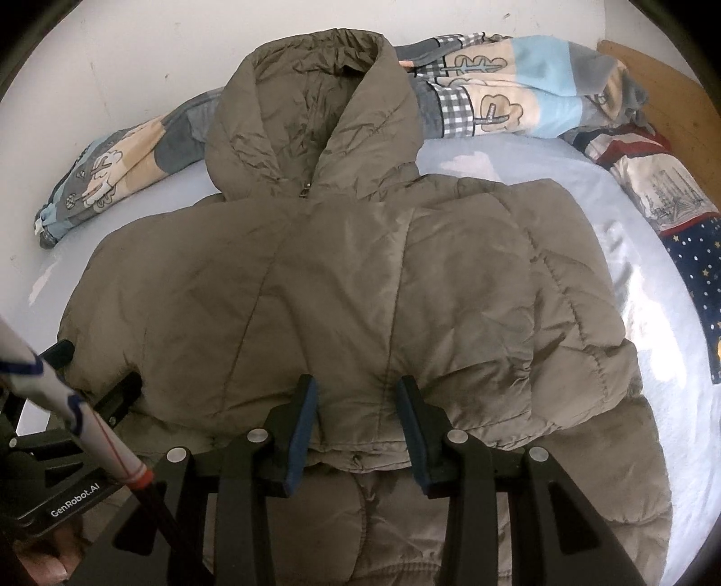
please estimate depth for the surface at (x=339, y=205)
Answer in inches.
6.5
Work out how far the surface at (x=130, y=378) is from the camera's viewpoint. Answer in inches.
4.7
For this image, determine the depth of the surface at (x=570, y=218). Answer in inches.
6.0
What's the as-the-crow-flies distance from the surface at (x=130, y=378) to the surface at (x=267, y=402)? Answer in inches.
3.7
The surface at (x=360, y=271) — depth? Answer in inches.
5.5
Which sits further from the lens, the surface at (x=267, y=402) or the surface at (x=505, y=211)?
surface at (x=505, y=211)
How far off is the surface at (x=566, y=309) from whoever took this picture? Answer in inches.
4.9
